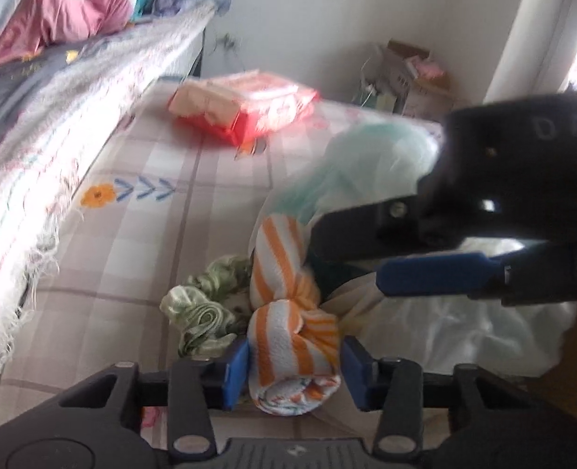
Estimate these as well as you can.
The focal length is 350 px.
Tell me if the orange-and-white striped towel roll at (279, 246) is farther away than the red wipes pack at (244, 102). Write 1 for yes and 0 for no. 0
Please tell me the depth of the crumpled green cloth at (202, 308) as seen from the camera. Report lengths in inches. 6.9 in
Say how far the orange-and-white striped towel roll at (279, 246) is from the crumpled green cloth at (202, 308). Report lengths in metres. 0.060 m
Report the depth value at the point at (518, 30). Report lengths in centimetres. 113.2 cm
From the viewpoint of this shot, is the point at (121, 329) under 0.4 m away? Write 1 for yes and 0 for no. 1
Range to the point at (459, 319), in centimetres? 16.3 cm
